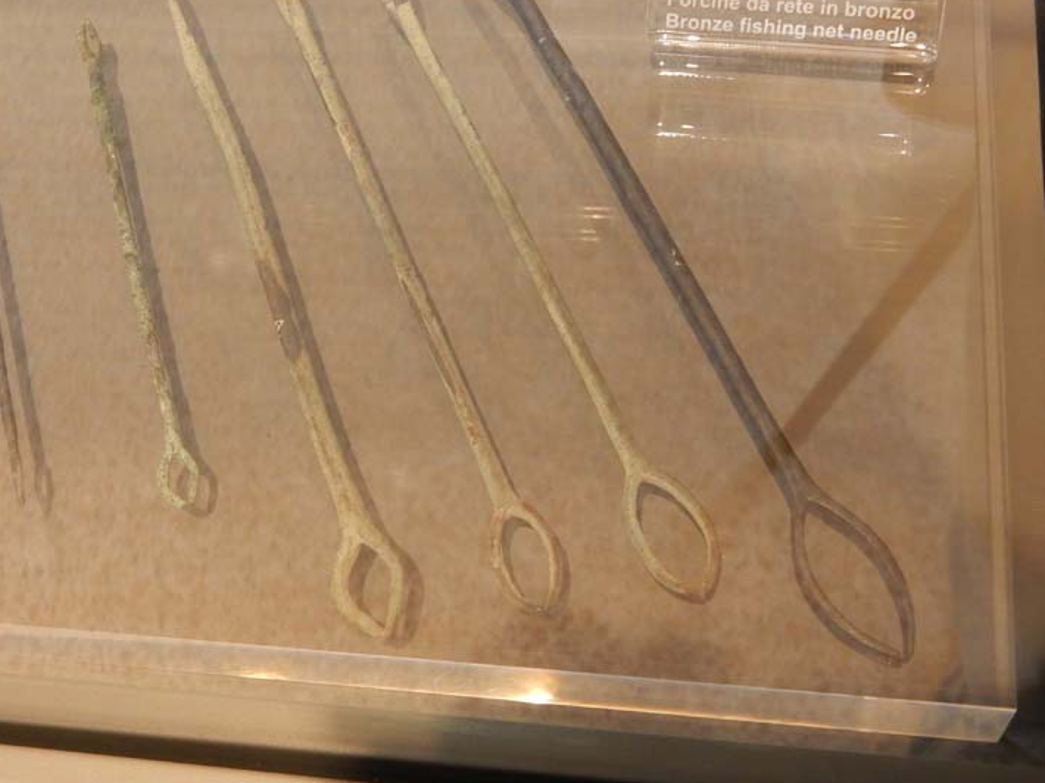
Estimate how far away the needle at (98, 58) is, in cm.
43.2
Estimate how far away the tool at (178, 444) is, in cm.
43.2
